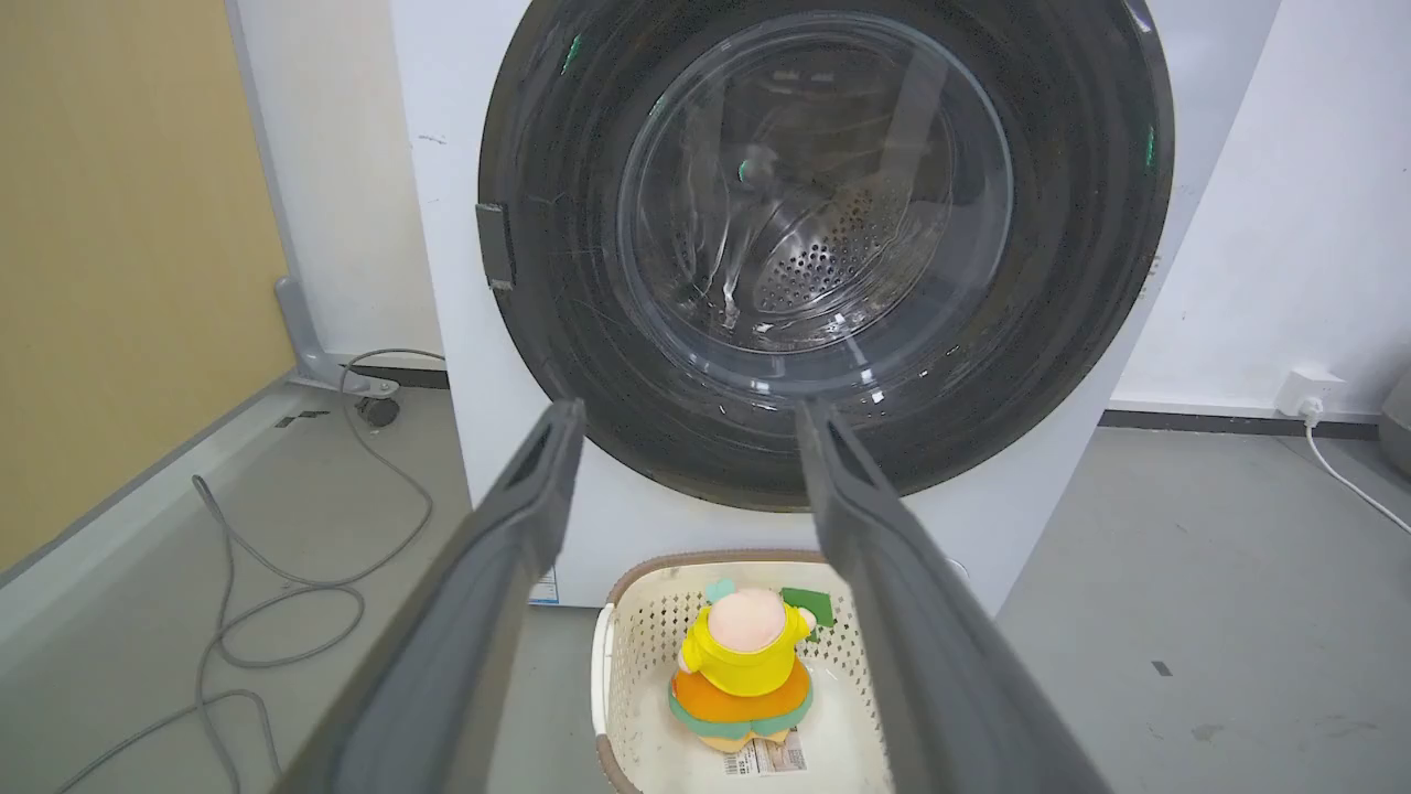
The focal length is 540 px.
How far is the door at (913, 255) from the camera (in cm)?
39.6
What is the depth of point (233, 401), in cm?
87.6
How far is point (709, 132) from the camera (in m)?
0.42
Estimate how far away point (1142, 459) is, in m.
1.02
